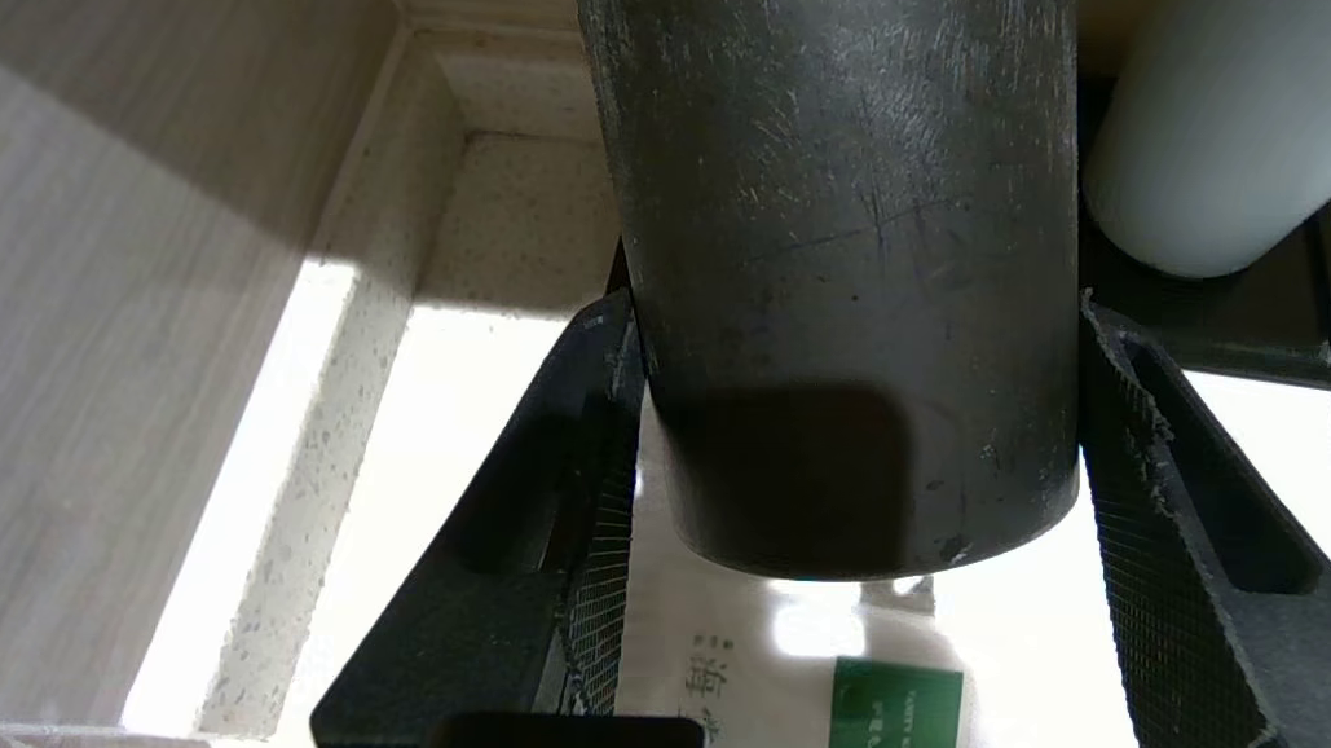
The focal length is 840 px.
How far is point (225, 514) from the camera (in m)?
0.23
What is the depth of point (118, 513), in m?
0.20
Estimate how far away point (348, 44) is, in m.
0.27
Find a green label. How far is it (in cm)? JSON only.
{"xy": [895, 707], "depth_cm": 18.8}
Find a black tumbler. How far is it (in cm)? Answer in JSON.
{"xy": [832, 30], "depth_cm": 8.7}
